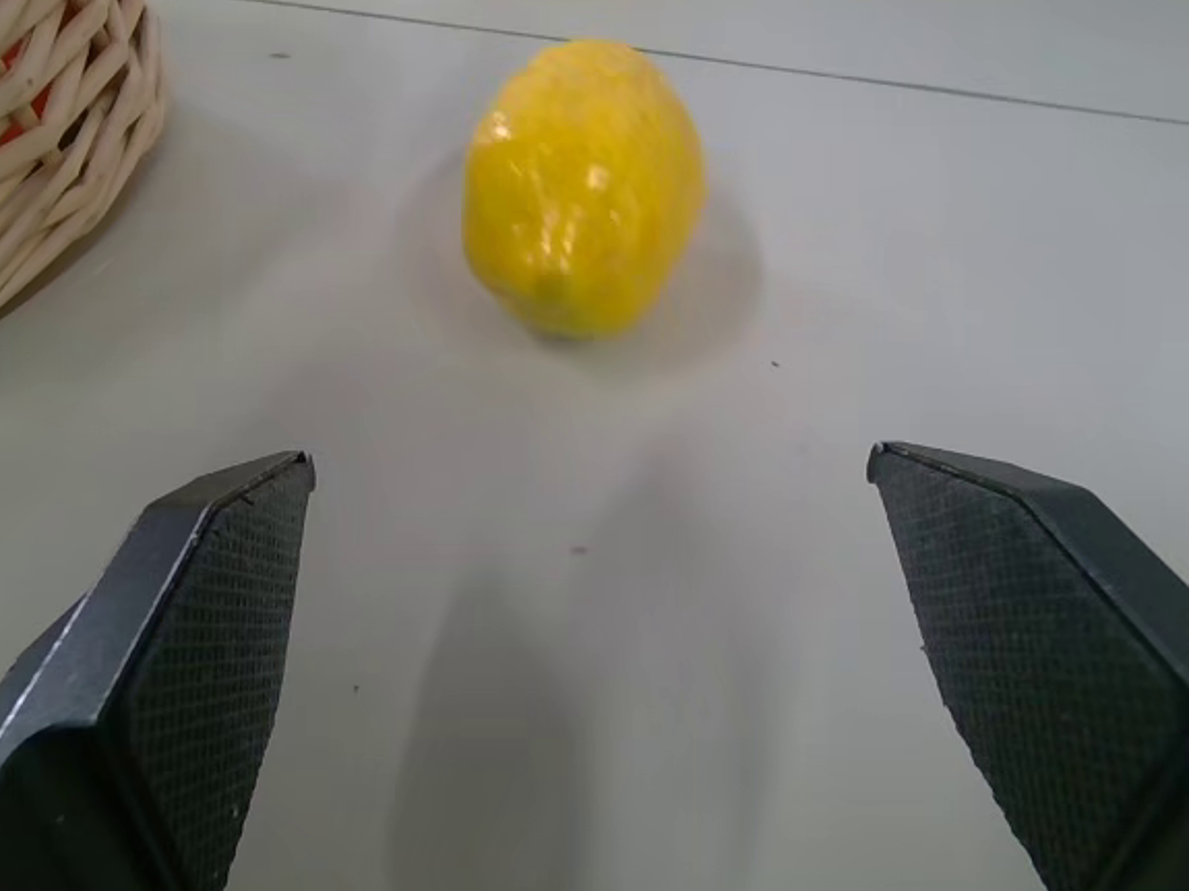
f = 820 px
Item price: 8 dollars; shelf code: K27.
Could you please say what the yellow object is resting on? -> The yellow object is resting on a white surface.
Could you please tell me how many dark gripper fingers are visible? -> There are two dark gripper fingers.
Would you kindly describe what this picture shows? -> A shiny yellow, lemon-like object sits on a white surface in front of two dark gripper fingers, with part of a woven basket in the top left corner.
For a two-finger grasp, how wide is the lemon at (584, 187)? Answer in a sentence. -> The span of the lemon at (584, 187) from edge to edge is 4.7 centimetres.
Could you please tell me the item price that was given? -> 8 dollars
